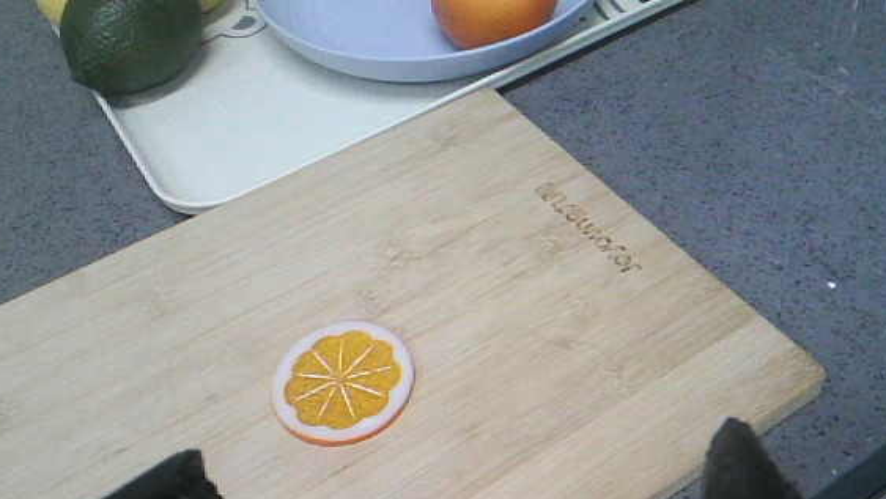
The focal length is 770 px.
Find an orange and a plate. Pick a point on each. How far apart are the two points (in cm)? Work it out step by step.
Orange: pixel (343, 381), depth ≈ 30.7 cm
Plate: pixel (386, 40), depth ≈ 48.1 cm
Offset in the image plane ≈ 20.3 cm
Depth offset = 48.1 - 30.7 = 17.4 cm
Distance = sqrt(offset in the image plane^2 + depth offset^2) = sqrt(20.3^2 + 17.4^2) = 26.7 cm
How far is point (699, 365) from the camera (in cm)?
30.4
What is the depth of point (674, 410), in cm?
29.4
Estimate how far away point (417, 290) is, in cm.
33.9
